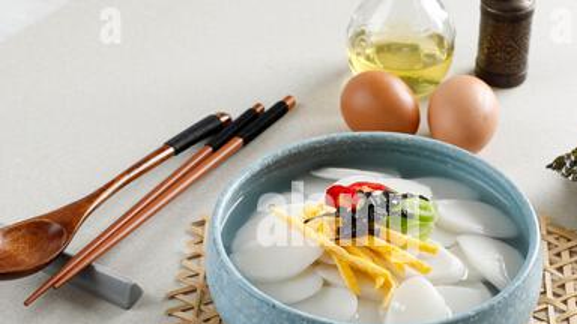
how wide would u say the brown egg at [379, 104] is
Answer in mm. Tell me briefly.
38 mm wide.
Depth reading at the brown egg at [379, 104] in mm? Tell me briefly.
Estimated at 974 mm.
